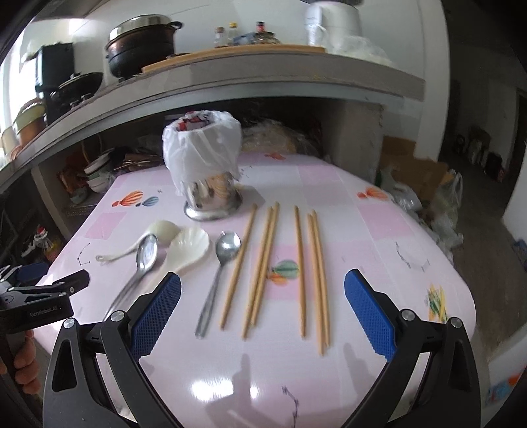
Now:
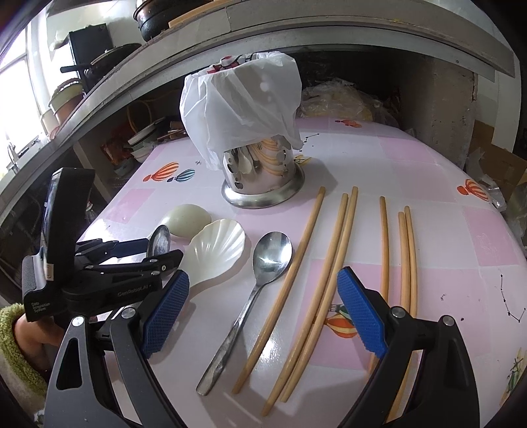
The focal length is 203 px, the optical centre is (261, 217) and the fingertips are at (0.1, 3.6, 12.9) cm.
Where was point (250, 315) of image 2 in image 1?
[219, 283]
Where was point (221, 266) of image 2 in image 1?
[196, 256]
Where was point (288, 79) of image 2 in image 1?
[234, 135]
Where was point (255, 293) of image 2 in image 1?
[220, 269]
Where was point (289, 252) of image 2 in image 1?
[238, 243]
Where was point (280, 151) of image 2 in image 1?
[226, 182]
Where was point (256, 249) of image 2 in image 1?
[218, 243]
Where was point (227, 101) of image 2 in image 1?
[197, 150]
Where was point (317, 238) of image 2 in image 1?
[253, 234]
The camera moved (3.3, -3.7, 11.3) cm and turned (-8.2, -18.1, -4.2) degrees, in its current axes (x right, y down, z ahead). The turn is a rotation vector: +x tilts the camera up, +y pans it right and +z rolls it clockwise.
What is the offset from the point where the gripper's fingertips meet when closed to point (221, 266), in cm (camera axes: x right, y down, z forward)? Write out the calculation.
In image 1: (196, 256)
Lens distortion: small
Without the rotation = (196, 256) rotated by (8.2, 18.1, 4.2) degrees = (261, 223)
Disparity in y = 223 - 266 = -43 px
Pixels from centre = 223 - 217 = 6 px
Depth = (focal length * move down - pixels from centre * move ahead) / disparity = (203 * (-3.7) - 6 * 11.3) / (-43) = (-751.1 - 67.8) / (-43) = -818.9 / (-43) = 19.0 cm
Right of the camera = (x - centre x) * depth / focal length = (221 - 261) * 19.0 / 203 = -3.7 cm
Down from the camera = (y - centre y) * depth / focal length = (266 - 217) * 19.0 / 203 = 4.6 cm
From the fingertips = (right, down, depth) - fingertips = (-3.7, 4.6, 19.0) - (0.1, 3.6, 12.9) = (-3.8, 1.0, 6.1) cm
Between the fingers? no
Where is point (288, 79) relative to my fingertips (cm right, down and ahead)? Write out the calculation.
In image 1: (234, 135)
Lens distortion: too large to triangulate
Estimated depth ~ 15.7 cm
Right of the camera ~ 2.5 cm
Down from the camera ~ -13.0 cm
From the fingertips = (right, down, depth) - fingertips = (2.5, -13.0, 15.7) - (0.1, 3.6, 12.9) = (2.4, -16.6, 2.8) cm
Between the fingers? no
